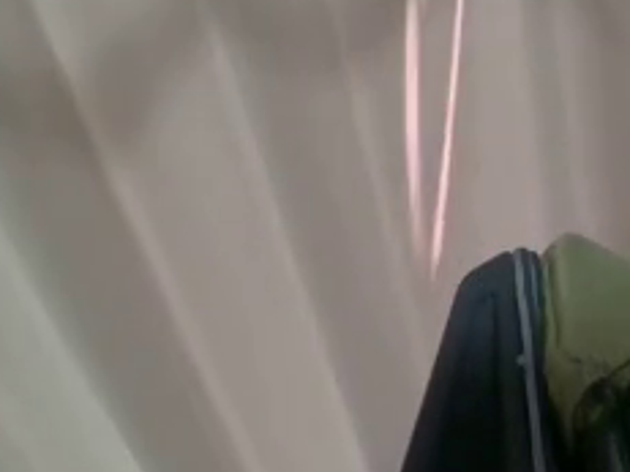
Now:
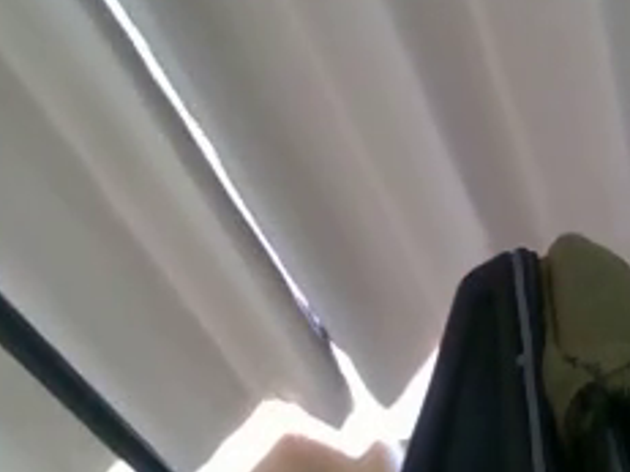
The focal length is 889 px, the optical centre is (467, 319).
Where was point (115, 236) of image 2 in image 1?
out of view
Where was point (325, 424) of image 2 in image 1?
out of view
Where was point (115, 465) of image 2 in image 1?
out of view
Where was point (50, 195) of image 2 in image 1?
out of view
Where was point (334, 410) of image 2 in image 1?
out of view
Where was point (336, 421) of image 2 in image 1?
out of view
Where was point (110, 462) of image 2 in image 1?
out of view
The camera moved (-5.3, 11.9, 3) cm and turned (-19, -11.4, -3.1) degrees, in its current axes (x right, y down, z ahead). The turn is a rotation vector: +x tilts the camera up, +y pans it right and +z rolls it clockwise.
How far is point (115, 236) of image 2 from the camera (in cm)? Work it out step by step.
Same point in image 1: out of view, so can't triangulate
Depth by eye ≈ 90.0 cm
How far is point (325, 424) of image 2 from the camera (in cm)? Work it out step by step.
Same point in image 1: out of view, so can't triangulate
Depth by eye ≈ 116.4 cm
